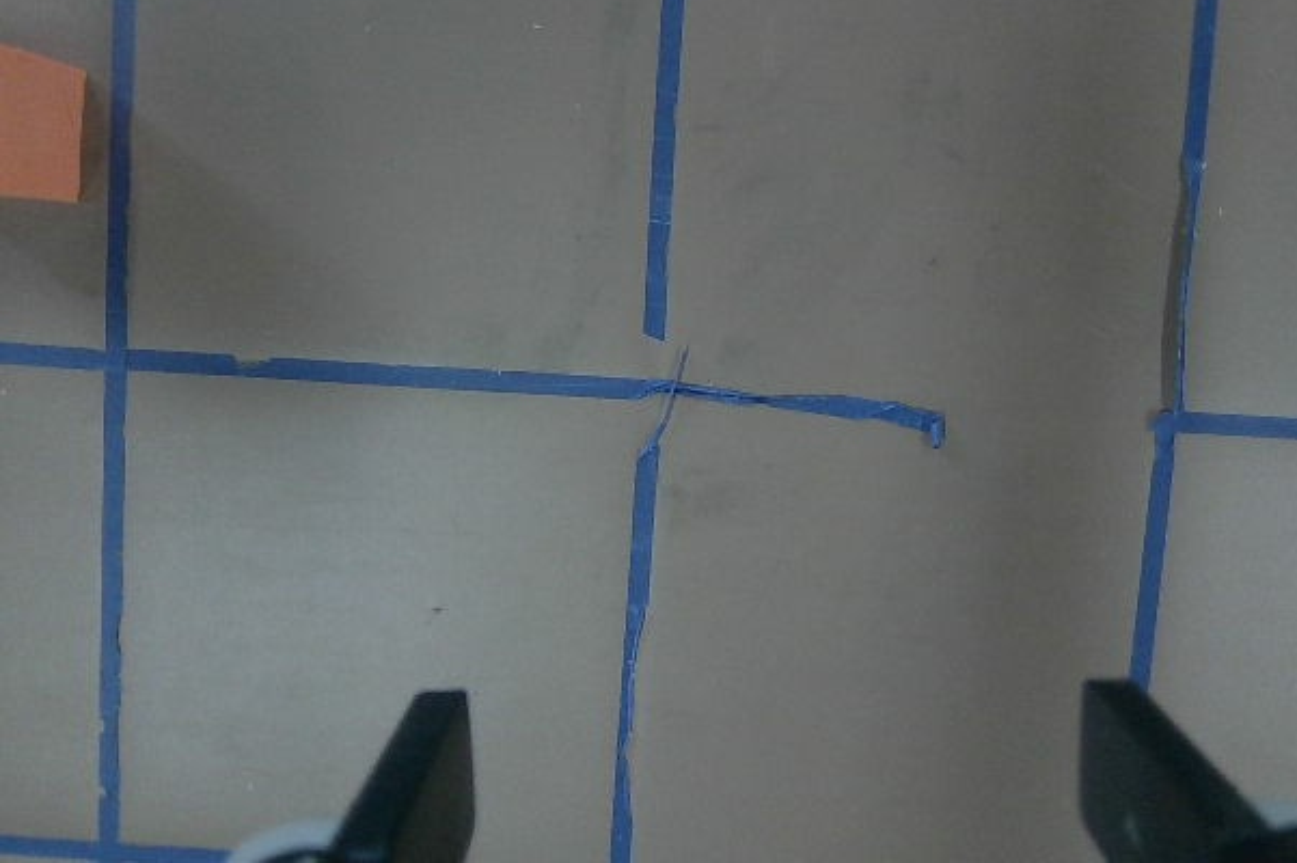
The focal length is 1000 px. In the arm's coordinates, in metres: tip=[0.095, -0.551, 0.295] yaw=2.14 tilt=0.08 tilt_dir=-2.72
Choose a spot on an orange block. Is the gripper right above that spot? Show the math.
Orange block: pixel (39, 91)
Going straight down, the gripper lands at: (720, 459)
Error right in the picture ≈ -0.280 m
Error up in the picture ≈ 0.164 m
Picture right, in the arm's axes = (cos(yaw), sin(yaw)) = (cos(2.14), sin(2.14)) = (-0.539, 0.842)
Picture up, in the arm's axes = (-sin(yaw), cos(yaw)) = (-0.842, -0.539)
Move = error right × picture right + error up × picture up = -0.280 × (-0.539, 0.842) + 0.164 × (-0.842, -0.539) = (0.013, -0.324) m
Target = tip + move = (0.095, -0.551) + (0.013, -0.324) = (0.108, -0.875) m
Distance to move = √(0.013² + (-0.324)²) = 0.324 m
Lined up (within 0.02 m)? 0.324 ≥ 0.02, so no
